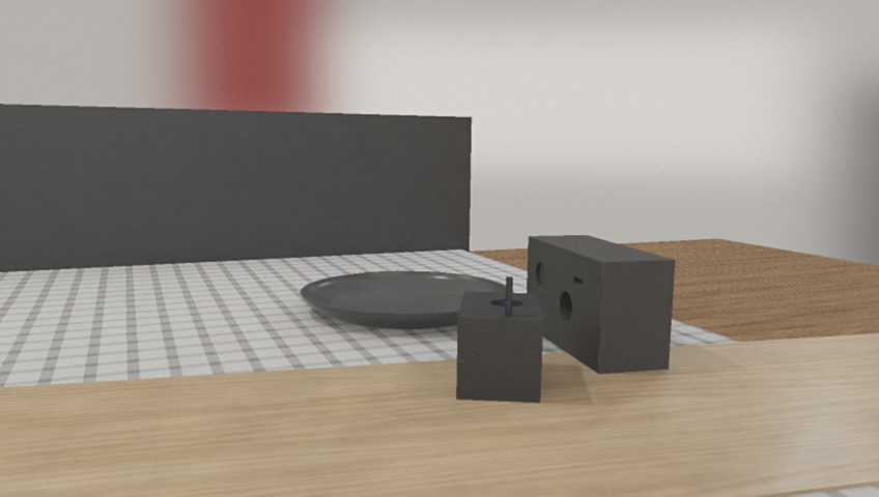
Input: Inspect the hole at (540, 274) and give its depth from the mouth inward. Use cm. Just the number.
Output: 0.4
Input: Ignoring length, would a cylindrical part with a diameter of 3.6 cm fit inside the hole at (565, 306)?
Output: no
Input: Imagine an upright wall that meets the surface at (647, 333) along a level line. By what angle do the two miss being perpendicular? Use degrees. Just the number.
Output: 90
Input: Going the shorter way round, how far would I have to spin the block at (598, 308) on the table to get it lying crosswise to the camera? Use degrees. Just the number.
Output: 76
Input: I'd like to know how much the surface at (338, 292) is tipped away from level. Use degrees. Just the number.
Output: 29
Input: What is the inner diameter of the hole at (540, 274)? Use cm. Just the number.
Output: 1.9
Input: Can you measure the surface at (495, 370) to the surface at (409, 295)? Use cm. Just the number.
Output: 28.6
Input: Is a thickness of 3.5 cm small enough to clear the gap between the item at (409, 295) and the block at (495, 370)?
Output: yes
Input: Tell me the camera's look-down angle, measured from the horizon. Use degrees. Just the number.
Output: 8
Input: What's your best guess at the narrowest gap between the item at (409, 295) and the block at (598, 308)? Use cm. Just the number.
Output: 1.9
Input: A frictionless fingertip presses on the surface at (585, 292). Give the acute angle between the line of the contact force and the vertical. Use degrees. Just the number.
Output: 90
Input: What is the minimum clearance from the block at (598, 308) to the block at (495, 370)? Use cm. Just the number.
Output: 3.2
